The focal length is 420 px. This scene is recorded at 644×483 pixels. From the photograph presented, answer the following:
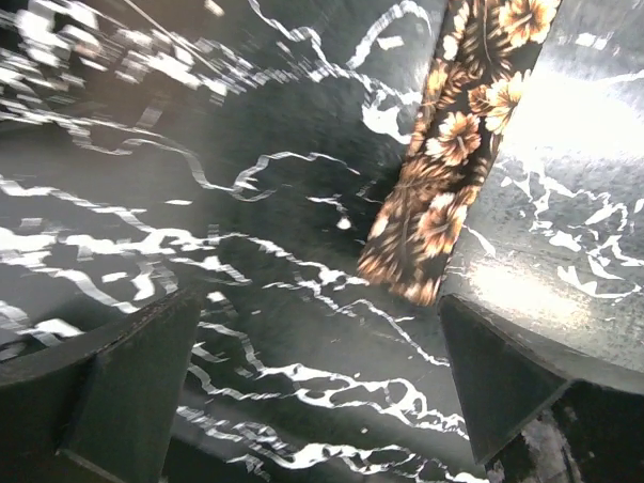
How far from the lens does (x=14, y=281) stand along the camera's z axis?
27.7cm

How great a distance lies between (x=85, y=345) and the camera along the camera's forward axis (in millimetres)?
90

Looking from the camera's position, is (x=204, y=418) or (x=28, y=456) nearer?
(x=28, y=456)

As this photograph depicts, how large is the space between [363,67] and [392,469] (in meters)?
0.237

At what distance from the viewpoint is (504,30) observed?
0.182 metres

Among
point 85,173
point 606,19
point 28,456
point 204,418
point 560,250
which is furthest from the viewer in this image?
point 204,418

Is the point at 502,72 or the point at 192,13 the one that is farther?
the point at 192,13

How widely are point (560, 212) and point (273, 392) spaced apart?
19.3 centimetres

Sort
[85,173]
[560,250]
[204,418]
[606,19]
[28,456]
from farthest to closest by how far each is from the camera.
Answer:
[204,418]
[85,173]
[560,250]
[606,19]
[28,456]

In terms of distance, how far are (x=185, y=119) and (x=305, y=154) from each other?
69 mm

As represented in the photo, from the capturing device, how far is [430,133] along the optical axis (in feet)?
0.650

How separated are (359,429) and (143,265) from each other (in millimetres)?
167

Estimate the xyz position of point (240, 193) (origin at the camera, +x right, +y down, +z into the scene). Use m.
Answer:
(-0.045, -0.026, 0.231)

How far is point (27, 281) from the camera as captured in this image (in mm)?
275

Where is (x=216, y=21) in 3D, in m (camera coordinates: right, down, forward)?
(-0.053, -0.110, 0.210)

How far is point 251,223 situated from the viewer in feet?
0.770

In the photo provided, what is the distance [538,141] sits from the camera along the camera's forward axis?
19.6 centimetres

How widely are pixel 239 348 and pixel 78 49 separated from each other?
0.192 metres

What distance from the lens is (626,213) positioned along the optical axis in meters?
0.197

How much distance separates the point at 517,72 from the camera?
18.1 cm

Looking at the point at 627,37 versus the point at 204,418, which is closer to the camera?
the point at 627,37

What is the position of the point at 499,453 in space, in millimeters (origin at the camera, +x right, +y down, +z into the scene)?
(43, 51, 99)

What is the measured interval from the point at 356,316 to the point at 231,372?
9.1 cm
